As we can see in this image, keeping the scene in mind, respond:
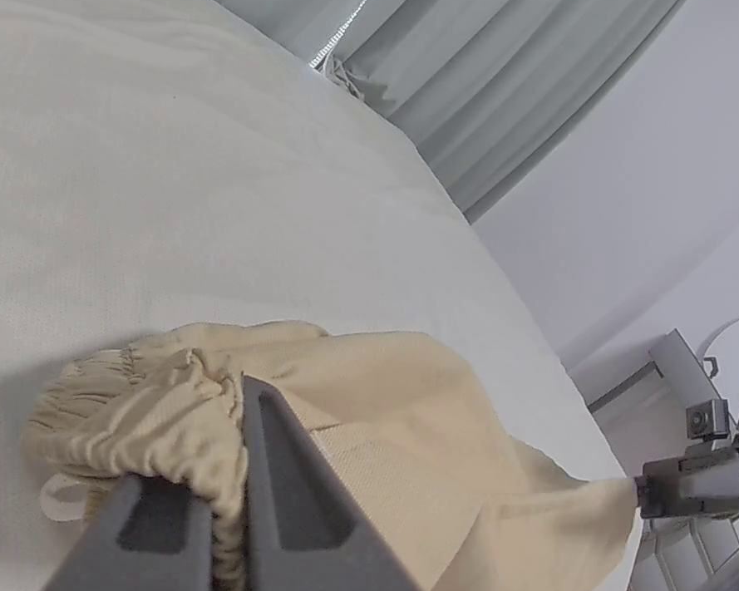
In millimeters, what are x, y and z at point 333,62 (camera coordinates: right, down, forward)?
(-83, -738, 1269)

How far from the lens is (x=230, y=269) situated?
332 mm

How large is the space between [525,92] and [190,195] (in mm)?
1778

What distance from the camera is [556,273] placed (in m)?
2.158

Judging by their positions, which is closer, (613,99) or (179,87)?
(179,87)

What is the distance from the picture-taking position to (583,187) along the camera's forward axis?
206.2cm

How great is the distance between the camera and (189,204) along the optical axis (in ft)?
1.084

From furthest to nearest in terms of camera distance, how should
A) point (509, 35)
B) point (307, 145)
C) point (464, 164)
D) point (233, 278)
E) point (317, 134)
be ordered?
point (464, 164) > point (509, 35) > point (317, 134) > point (307, 145) > point (233, 278)

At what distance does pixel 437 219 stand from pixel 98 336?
0.933m

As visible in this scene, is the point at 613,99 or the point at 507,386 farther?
the point at 613,99

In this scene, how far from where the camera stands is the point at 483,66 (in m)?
1.525

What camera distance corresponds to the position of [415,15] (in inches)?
48.08

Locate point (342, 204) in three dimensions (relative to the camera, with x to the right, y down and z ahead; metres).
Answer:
(-0.036, -0.128, 0.615)

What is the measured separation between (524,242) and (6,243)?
226.0 centimetres

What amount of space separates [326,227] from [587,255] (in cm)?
191.1

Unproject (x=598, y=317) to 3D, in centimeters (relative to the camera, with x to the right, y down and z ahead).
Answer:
(108.9, 14.6, 210.1)

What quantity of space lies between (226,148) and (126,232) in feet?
0.724

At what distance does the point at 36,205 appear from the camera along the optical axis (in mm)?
203

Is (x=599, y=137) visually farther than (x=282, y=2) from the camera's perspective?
Yes

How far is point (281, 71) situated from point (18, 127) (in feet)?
2.566

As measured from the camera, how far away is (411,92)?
1.513m

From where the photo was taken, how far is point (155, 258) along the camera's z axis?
0.270m

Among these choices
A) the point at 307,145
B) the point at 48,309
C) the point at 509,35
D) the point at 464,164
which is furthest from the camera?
the point at 464,164
